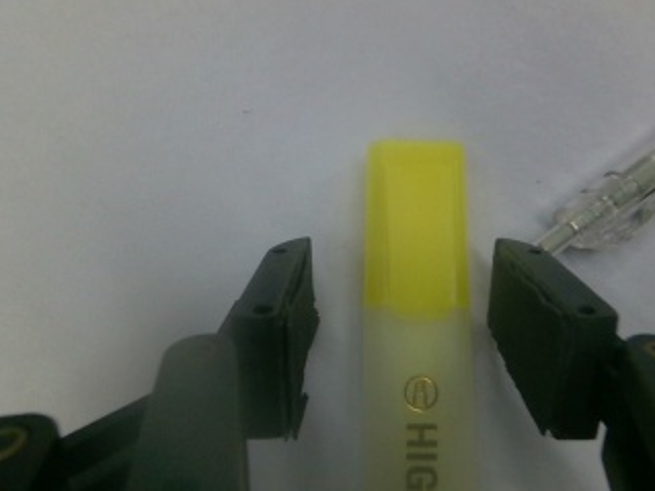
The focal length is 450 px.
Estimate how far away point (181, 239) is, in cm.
11.4
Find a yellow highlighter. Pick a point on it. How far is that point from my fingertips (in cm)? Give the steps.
Where the fingertips would meet: at (397, 269), depth ≈ 11.2 cm
Yellow highlighter: at (419, 393), depth ≈ 9.6 cm
Forward = object depth - fingertip depth = 9.6 - 11.2 = -1.6 cm
Right of the fingertips ≈ 0.3 cm
Down from the fingertips ≈ 2.6 cm
Straight-line distance = sqrt(forward^2 + right^2 + down^2) = sqrt((-1.6)^2 + 0.3^2 + 2.6^2) = 3.1 cm
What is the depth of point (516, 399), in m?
0.108
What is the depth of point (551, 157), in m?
0.118
